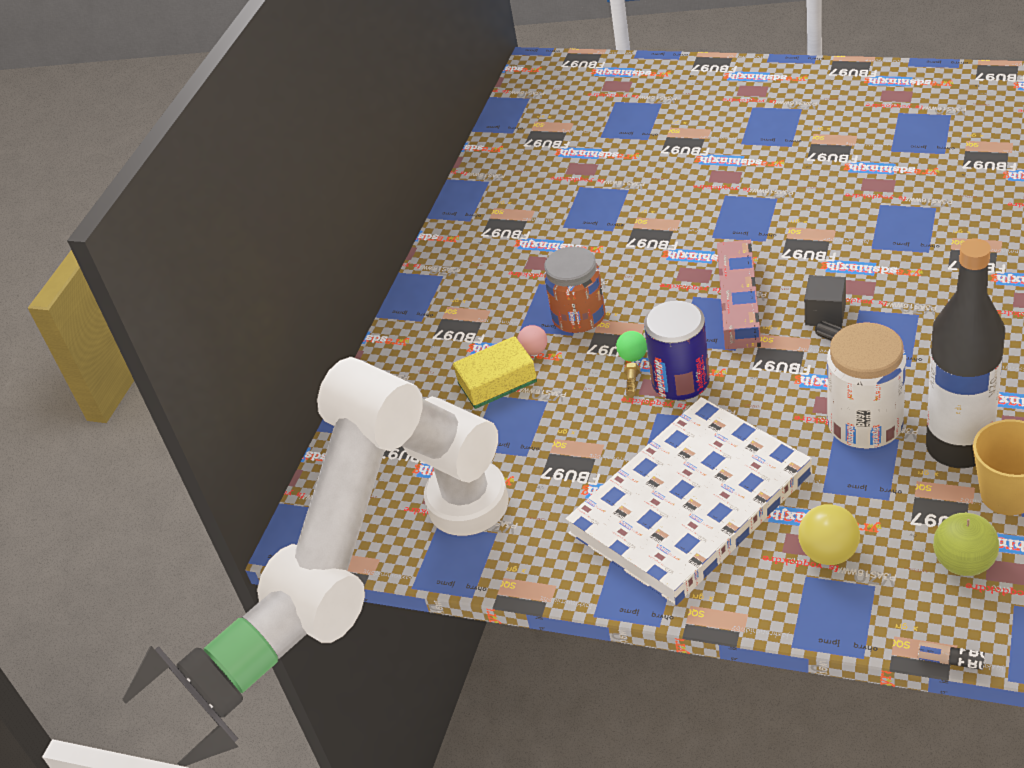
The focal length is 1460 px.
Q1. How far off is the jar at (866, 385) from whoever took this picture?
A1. about 1.6 m

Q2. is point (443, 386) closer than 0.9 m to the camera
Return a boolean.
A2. false

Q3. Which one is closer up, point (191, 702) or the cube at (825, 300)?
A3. the cube at (825, 300)

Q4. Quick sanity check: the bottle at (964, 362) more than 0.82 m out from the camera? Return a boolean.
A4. true

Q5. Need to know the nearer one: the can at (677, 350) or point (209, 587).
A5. the can at (677, 350)

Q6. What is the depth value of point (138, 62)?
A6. about 4.3 m

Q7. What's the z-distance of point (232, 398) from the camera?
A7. about 1.7 m

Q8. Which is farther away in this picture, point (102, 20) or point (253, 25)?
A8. point (102, 20)

